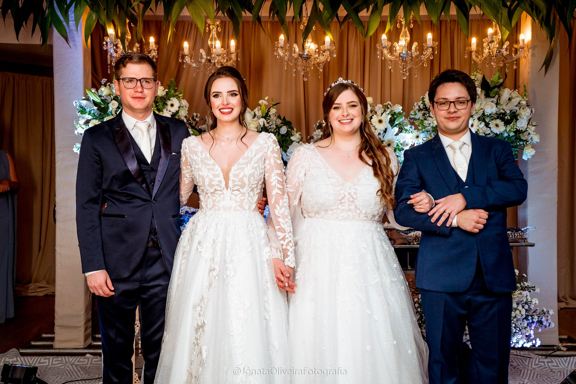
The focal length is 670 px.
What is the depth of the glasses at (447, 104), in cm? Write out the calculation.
Endpoints: (434, 103), (471, 101)
Real span ≈ 14.6 cm
Apparent span = √((471 − 434)² + (103 − 101)²) = 37 px
Depth = focal length × real span ÷ apparent span = 670 × 14.6 ÷ 37 = 264.4 cm
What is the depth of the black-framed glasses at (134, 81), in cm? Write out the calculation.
Endpoints: (118, 79), (155, 80)
Real span ≈ 15.0 cm
Apparent span = √((155 − 118)² + (80 − 79)²) = 37 px
Depth = focal length × real span ÷ apparent span = 670 × 15.0 ÷ 37 = 271.6 cm
